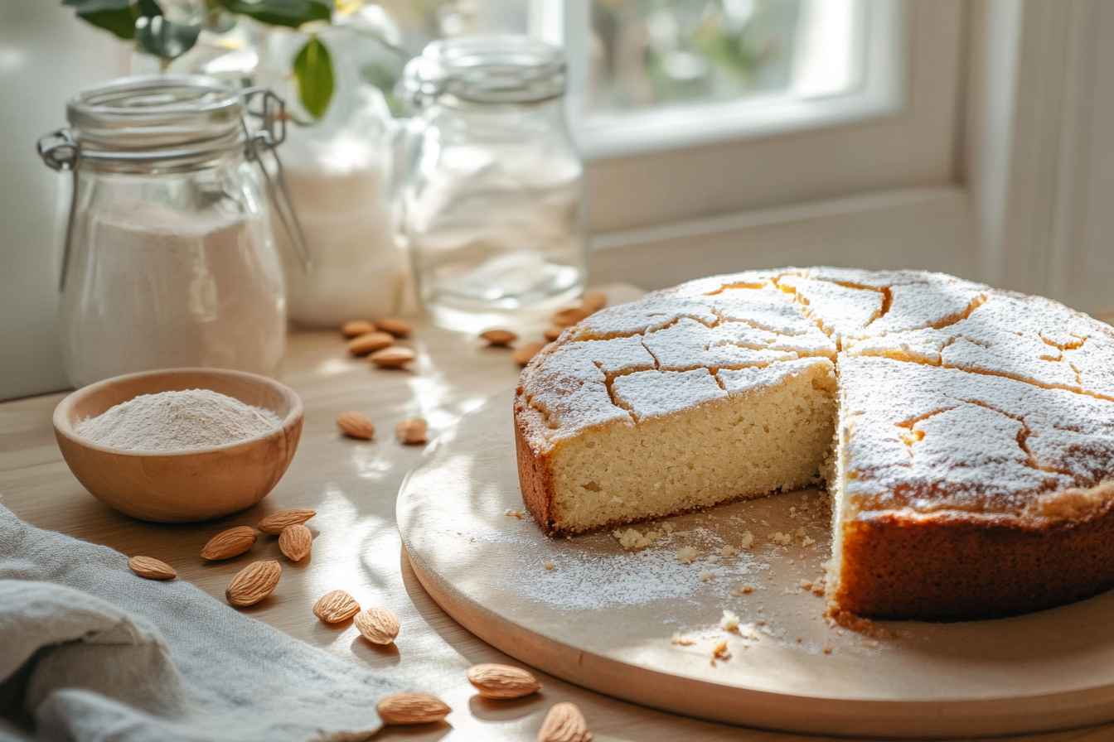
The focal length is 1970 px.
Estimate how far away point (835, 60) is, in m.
1.231
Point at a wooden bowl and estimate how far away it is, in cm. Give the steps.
Pixel: (181, 469)
Endpoints: (62, 453), (297, 444)
Span in pixels = √((297 - 62)² + (453 - 444)²) = 235 px
Physical span ≈ 9.5 cm
Distance from the camera = focal length · physical span / span in pixels = 1970 · 9.5 / 235 = 79.6 cm
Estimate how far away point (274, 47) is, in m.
0.995
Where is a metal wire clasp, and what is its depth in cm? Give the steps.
Pixel: (268, 143)
Endpoints: (253, 88), (304, 271)
Span in pixels = √((304 - 253)² + (271 - 88)²) = 190 px
Physical span ≈ 9.2 cm
Distance from the camera = focal length · physical span / span in pixels = 1970 · 9.2 / 190 = 95.4 cm
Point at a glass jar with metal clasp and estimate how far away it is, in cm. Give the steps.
Pixel: (171, 227)
Endpoints: (171, 76), (171, 365)
Span in pixels = 365 - 76 = 289 px
Physical span ≈ 13.1 cm
Distance from the camera = focal length · physical span / span in pixels = 1970 · 13.1 / 289 = 89.3 cm
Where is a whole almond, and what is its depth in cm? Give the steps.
Pixel: (502, 681)
Endpoints: (468, 676), (540, 686)
Span in pixels = √((540 - 468)² + (686 - 676)²) = 73 px
Physical span ≈ 2.6 cm
Distance from the camera = focal length · physical span / span in pixels = 1970 · 2.6 / 73 = 70.2 cm
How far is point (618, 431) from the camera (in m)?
0.796
